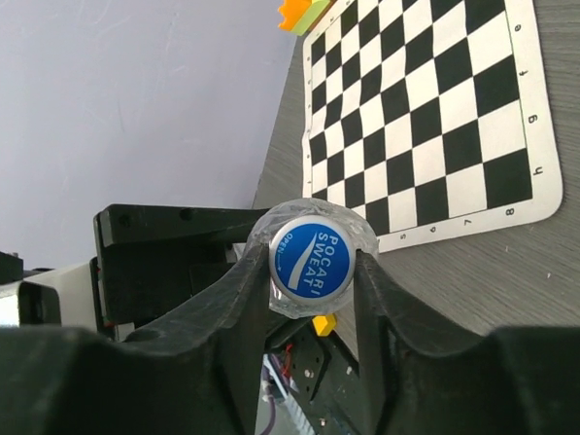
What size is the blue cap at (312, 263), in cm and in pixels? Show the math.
Actual span ≈ 2.8 cm
Opposite edges: (312, 215), (312, 304)
Span in the image = 304 − 215 = 89 px
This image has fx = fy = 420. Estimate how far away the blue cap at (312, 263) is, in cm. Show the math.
Depth = focal length × actual span / span in the image = 420 × 2.8 / 89 = 13.2 cm
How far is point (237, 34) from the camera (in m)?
0.683
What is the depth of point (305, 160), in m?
0.567
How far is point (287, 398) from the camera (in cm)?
53.9
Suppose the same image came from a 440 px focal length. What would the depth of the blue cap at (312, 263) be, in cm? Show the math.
Depth = focal length × actual span / span in the image = 440 × 2.8 / 89 = 13.8 cm
